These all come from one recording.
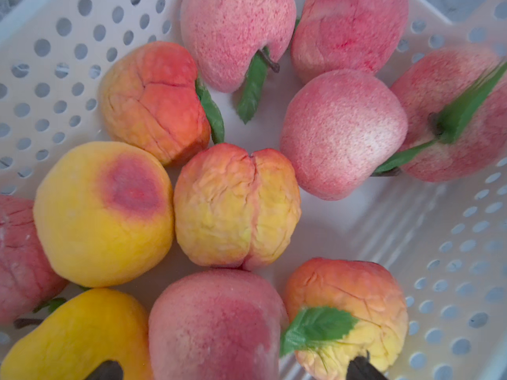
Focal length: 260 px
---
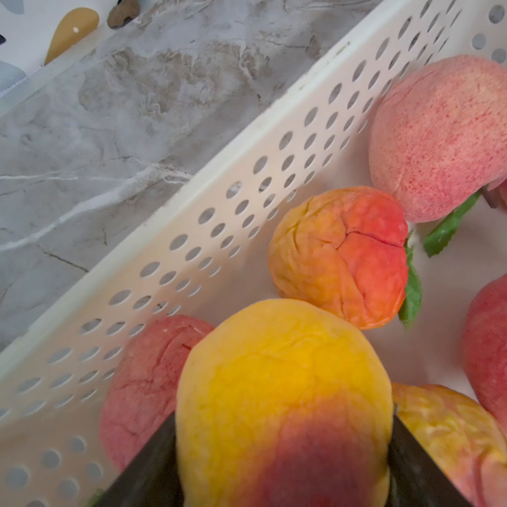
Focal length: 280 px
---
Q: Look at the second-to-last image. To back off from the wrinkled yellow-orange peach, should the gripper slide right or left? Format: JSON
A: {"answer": "right"}
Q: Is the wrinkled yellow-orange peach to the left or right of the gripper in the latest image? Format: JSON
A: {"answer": "right"}
